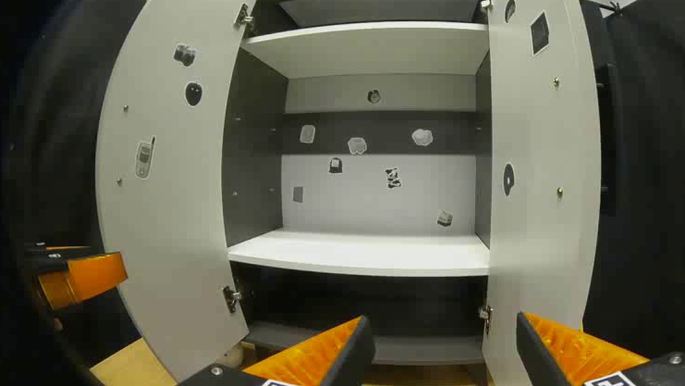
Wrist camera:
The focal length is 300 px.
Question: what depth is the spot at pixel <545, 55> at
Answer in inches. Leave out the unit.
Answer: 7.0

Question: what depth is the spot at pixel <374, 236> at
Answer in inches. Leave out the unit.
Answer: 26.5

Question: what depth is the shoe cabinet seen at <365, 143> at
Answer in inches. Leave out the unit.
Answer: 28.2

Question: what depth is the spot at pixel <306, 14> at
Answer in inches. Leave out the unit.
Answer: 24.7

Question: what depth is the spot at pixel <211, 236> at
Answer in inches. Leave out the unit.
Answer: 18.4

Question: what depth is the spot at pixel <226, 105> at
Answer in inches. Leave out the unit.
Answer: 19.5

